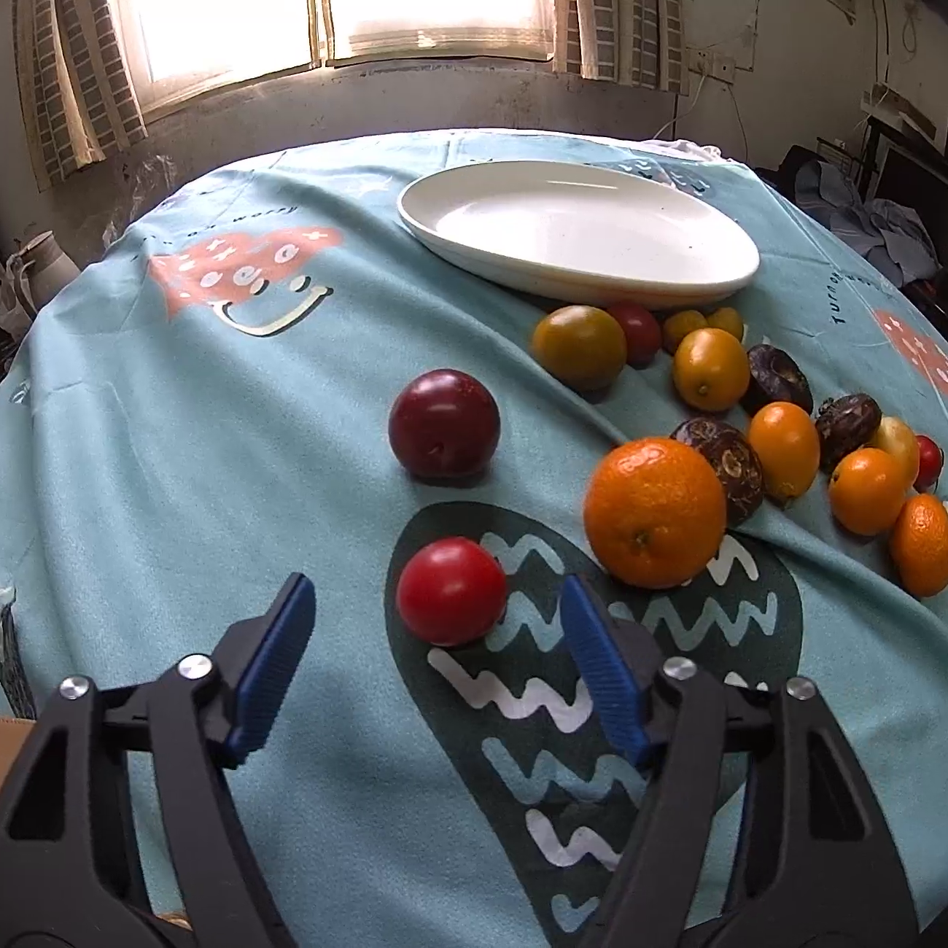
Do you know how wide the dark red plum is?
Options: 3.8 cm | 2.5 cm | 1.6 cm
3.8 cm
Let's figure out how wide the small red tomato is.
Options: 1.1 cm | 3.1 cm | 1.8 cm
3.1 cm
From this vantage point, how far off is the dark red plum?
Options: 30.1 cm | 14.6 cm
14.6 cm
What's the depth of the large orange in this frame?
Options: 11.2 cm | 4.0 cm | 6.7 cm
11.2 cm
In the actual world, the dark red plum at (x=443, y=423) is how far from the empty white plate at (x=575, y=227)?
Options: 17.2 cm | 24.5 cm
24.5 cm
